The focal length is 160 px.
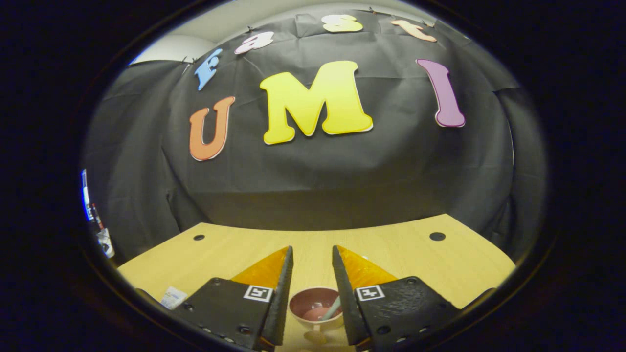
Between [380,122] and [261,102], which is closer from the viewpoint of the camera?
[380,122]

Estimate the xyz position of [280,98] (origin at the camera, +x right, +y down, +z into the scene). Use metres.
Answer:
(-0.096, -0.333, 0.425)

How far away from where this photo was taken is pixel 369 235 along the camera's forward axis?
0.41 meters

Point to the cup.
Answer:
[313, 304]

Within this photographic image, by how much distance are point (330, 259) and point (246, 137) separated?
47.8cm

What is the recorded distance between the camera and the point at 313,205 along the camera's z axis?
0.48 meters

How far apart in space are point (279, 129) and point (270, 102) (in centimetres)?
12.1

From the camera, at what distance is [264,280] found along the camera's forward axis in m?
0.08

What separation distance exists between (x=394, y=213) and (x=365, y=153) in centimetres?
22.8

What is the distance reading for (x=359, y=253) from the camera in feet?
1.13

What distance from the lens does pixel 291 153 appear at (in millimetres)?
447

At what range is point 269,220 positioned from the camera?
1.752 feet

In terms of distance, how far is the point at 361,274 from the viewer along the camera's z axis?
0.08m

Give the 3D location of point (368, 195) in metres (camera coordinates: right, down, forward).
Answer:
(0.165, 0.014, 0.442)

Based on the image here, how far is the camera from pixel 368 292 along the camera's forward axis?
58 millimetres

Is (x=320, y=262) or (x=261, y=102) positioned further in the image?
(x=261, y=102)

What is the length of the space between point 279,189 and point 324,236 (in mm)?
208
